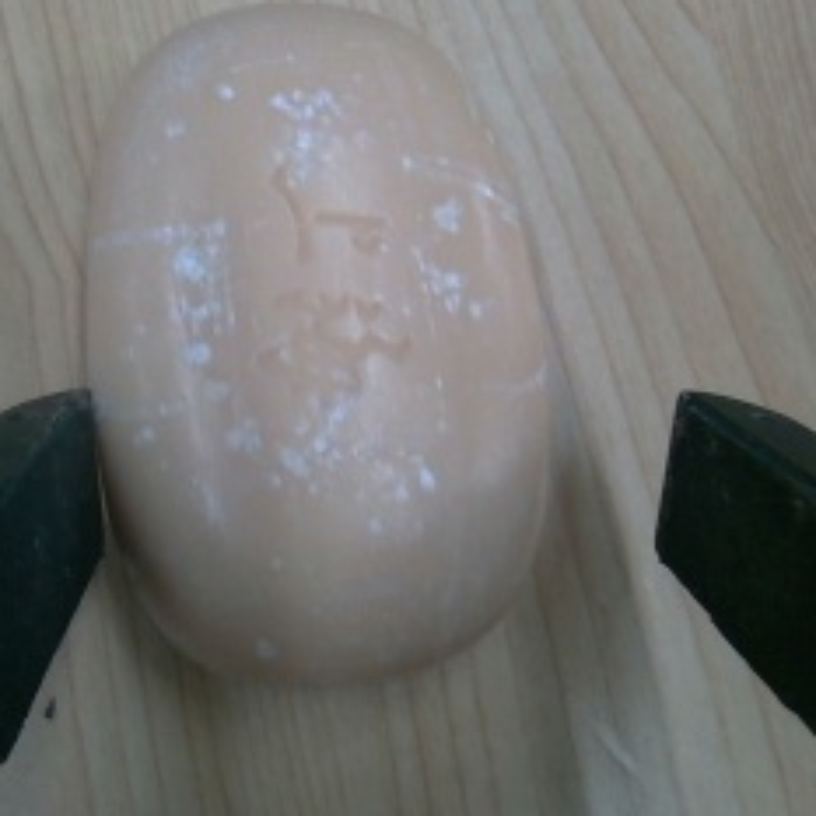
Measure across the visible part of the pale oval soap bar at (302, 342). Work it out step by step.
True span ≈ 5.4 cm
Edge pixels: (88, 359), (541, 324)
Span in the image = sqrt((541 - 88)^2 + (359 - 324)^2) = 454 px
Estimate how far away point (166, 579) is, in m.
0.082
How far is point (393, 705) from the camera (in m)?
0.104
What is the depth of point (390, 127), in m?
0.090
